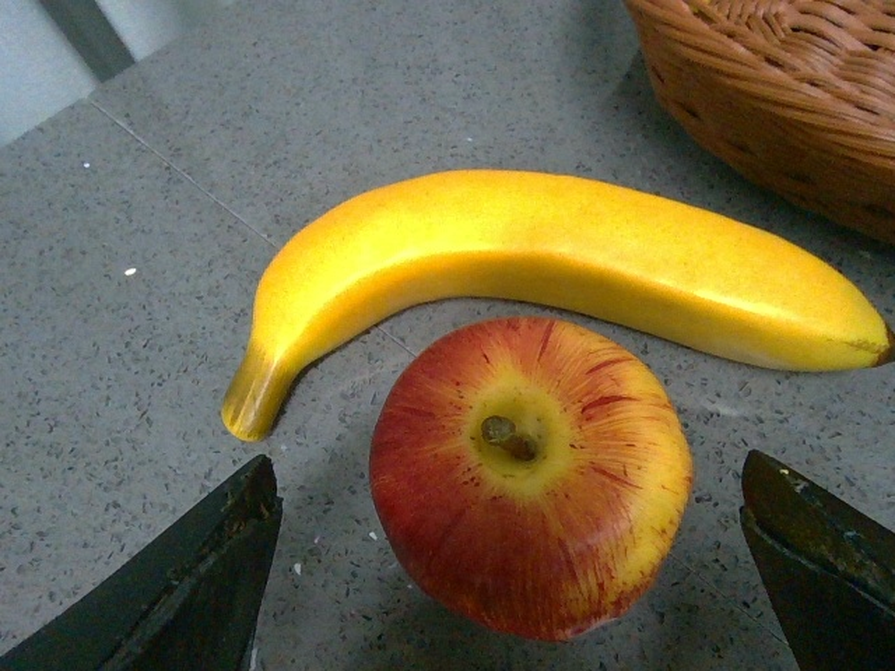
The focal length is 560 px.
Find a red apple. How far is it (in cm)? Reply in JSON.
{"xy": [533, 470], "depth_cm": 10.5}
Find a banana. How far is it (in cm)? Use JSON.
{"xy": [558, 259], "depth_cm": 16.5}
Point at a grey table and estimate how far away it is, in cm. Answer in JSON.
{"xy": [127, 351], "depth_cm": 20.5}
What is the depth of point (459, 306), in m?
0.20
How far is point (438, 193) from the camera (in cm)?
17.6
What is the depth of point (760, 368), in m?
0.17
